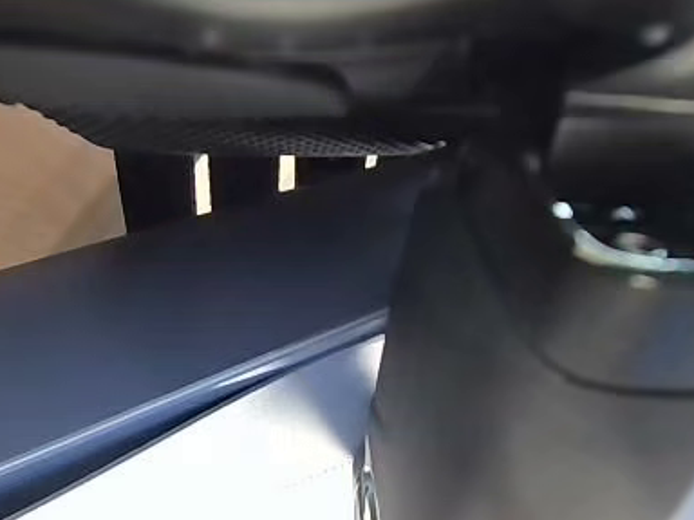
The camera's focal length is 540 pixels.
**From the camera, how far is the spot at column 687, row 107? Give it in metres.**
0.051

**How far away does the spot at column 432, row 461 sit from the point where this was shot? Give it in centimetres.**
6.5

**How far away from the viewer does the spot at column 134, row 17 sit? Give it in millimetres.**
49

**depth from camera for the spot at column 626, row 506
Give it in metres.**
0.055

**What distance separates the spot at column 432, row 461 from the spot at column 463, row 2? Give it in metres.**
0.050

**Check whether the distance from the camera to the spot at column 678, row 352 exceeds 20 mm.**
Yes.

